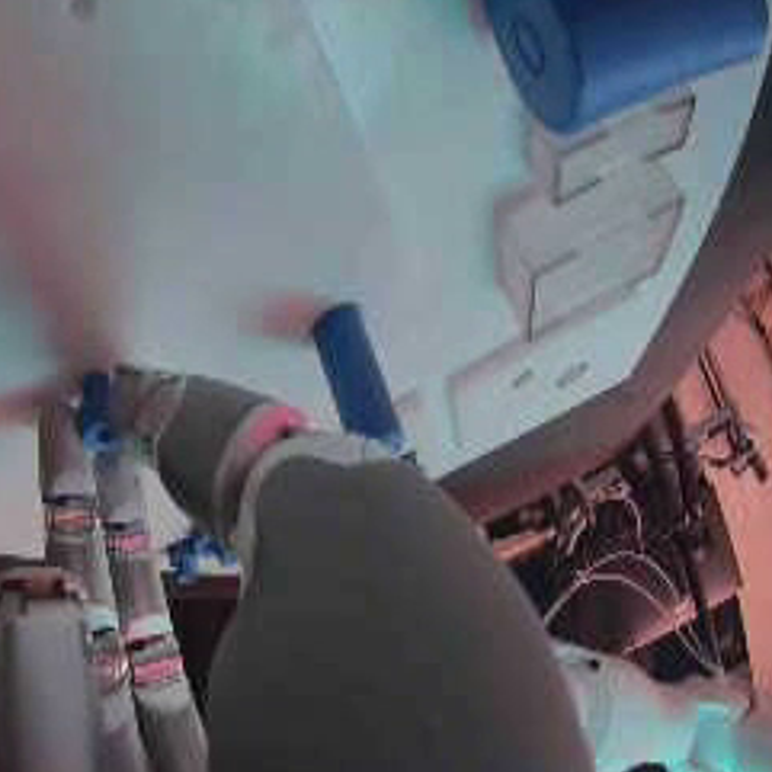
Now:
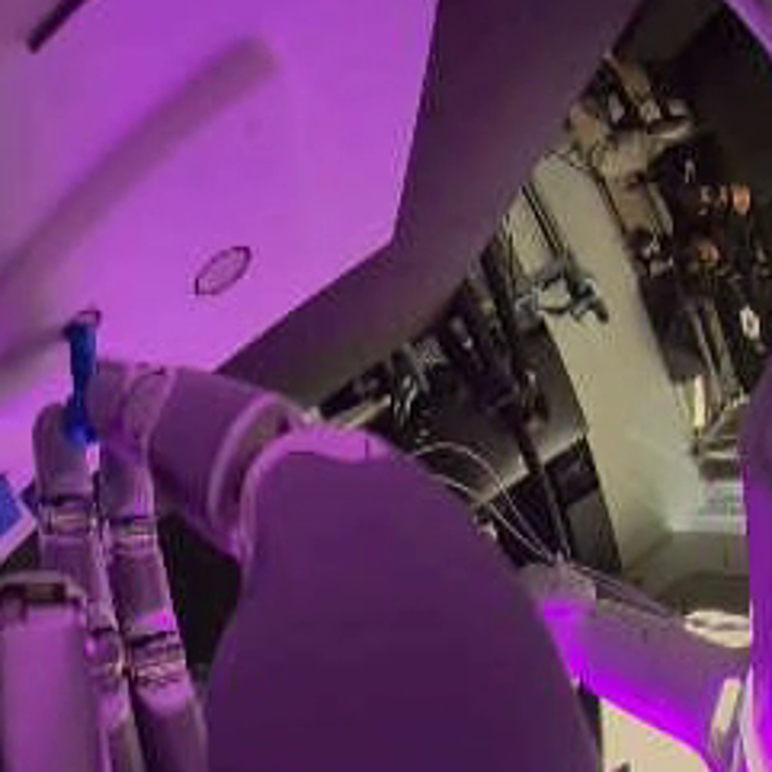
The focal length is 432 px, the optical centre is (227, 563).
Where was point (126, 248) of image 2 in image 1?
[557, 349]
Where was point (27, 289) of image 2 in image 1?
[525, 351]
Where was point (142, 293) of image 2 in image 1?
[542, 374]
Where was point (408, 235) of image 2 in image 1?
[635, 375]
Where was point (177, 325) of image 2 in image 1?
[533, 399]
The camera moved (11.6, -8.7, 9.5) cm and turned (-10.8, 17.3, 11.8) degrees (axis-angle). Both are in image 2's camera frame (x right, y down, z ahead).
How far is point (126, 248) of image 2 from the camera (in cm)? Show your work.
Same point in image 1: (557, 349)
Lens distortion: too large to triangulate
Estimated depth ≈ 9.8 cm
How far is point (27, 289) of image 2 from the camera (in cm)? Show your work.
Same point in image 1: (525, 351)
Lens distortion: too large to triangulate
Estimated depth ≈ 8.9 cm
